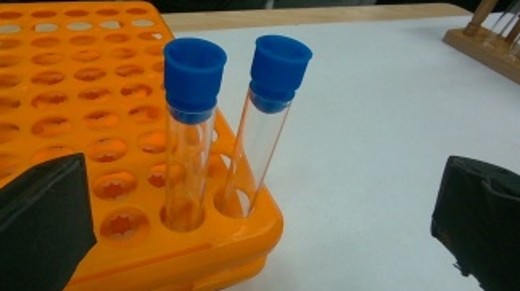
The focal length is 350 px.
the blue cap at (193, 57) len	2.3 cm
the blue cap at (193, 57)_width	1.5 cm
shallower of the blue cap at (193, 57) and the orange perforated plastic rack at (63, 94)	the blue cap
